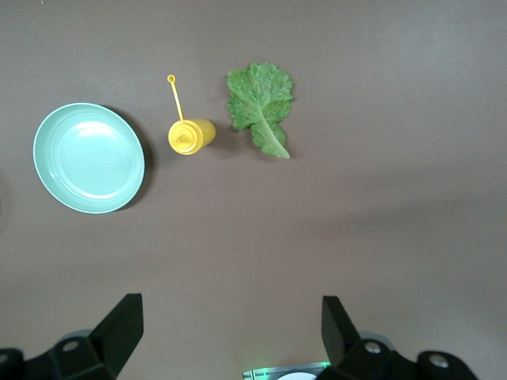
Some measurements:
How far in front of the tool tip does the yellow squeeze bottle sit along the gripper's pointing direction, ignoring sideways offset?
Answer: 256 millimetres
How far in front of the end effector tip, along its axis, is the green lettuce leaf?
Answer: 377 millimetres
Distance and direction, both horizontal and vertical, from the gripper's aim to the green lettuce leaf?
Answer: right: 25 millimetres; up: 174 millimetres
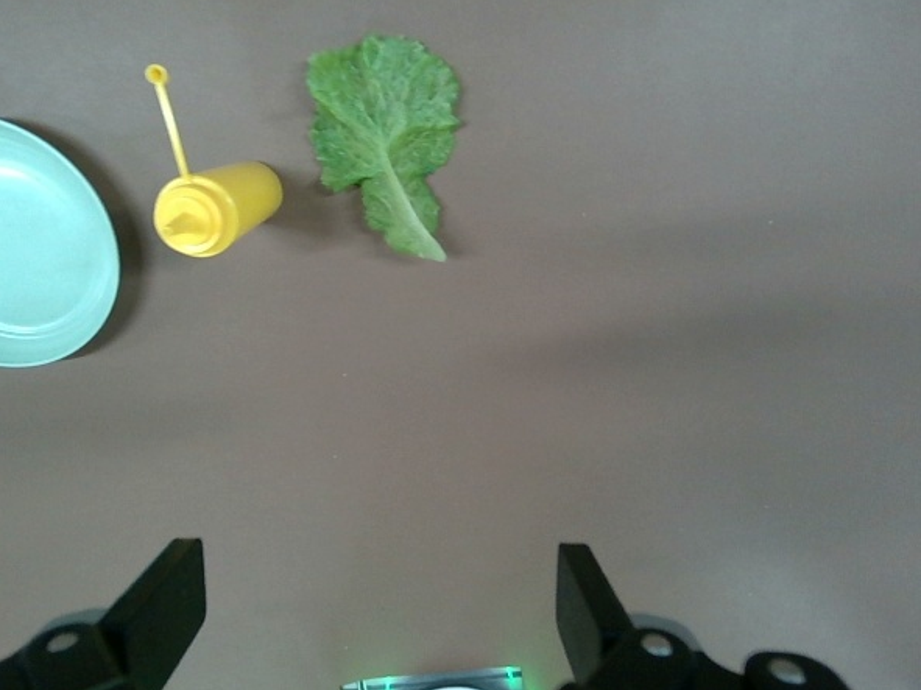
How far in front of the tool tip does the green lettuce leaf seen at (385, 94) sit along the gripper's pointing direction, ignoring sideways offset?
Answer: 305 millimetres
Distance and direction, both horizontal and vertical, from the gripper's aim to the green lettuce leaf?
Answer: left: 16 millimetres; up: 205 millimetres
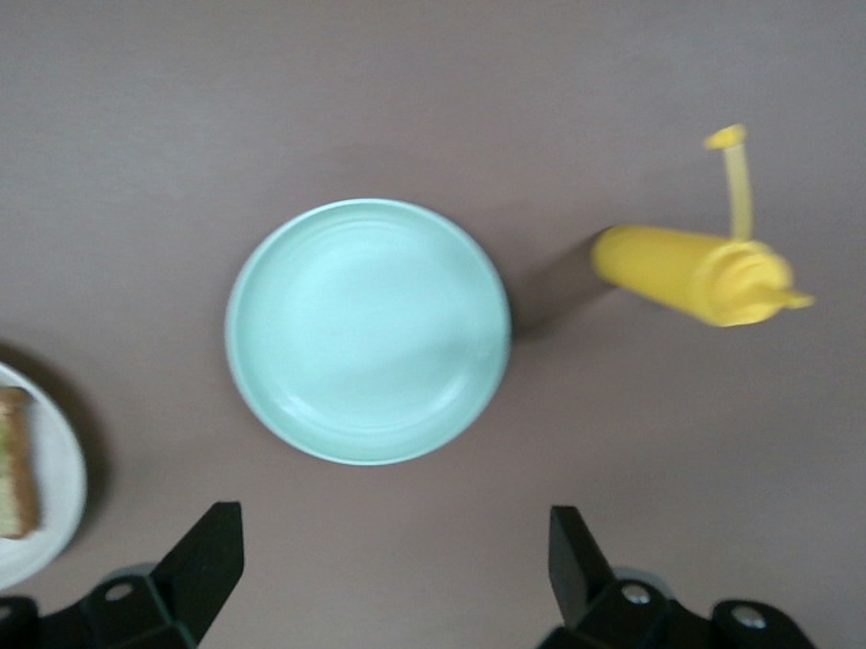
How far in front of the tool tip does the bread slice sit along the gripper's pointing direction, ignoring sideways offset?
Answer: 208 millimetres
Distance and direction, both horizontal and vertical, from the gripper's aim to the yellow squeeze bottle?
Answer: right: 160 millimetres; up: 71 millimetres
